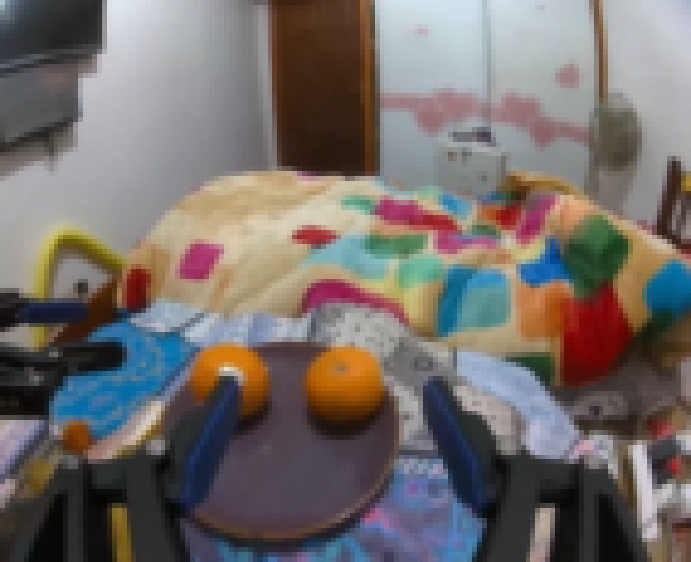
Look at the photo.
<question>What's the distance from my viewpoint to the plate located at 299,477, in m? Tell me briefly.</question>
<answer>The depth is 0.19m.</answer>
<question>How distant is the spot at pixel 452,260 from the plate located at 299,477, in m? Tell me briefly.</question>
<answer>About 0.43m, straight-line.</answer>
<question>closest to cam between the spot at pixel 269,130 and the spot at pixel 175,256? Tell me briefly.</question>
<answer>The spot at pixel 175,256 is the nearer one.</answer>
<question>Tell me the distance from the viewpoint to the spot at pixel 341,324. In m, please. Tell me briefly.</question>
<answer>Around 0.40m.</answer>
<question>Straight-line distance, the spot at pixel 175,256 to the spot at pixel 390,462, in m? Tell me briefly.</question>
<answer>Somewhere around 0.61m.</answer>
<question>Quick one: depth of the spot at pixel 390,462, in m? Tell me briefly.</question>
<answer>The depth is 0.19m.</answer>
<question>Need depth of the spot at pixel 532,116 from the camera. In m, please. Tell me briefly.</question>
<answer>That's 1.48m.</answer>
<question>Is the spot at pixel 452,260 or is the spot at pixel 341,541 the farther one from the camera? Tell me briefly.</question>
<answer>The spot at pixel 452,260.</answer>
